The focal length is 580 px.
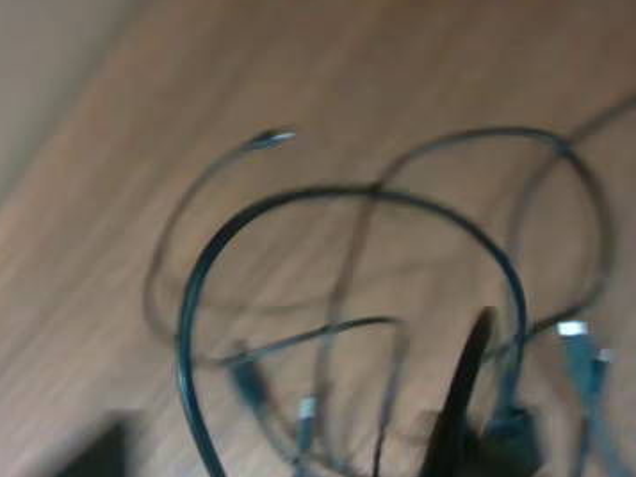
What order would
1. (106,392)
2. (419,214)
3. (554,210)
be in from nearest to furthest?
(554,210), (419,214), (106,392)

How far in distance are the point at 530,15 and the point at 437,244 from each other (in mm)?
156

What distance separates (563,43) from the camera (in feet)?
1.143

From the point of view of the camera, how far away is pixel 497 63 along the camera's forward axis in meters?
0.360

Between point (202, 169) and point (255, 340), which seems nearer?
point (255, 340)

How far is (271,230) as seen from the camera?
386 millimetres

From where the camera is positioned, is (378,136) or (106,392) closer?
(378,136)

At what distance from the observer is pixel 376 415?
332 mm

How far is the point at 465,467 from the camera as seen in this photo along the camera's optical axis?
7.5 centimetres

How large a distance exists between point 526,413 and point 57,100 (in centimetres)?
43.1

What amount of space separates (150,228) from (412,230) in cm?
19.4

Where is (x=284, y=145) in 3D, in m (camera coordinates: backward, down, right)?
(-0.399, -0.065, -0.024)

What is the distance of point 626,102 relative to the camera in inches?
12.92

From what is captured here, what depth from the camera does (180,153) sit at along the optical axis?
42.9cm

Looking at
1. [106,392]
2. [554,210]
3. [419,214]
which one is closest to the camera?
[554,210]

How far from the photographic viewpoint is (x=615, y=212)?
316mm

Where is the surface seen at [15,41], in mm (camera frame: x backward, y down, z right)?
(-429, -152, -233)

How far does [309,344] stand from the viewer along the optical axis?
0.357 m

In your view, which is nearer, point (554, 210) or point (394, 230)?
point (554, 210)

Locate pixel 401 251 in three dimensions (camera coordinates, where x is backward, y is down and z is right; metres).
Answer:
(-0.351, 0.008, 0.050)

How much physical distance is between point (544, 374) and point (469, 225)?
0.297ft

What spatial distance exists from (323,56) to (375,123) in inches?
2.72

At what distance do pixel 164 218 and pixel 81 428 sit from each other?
0.159 metres
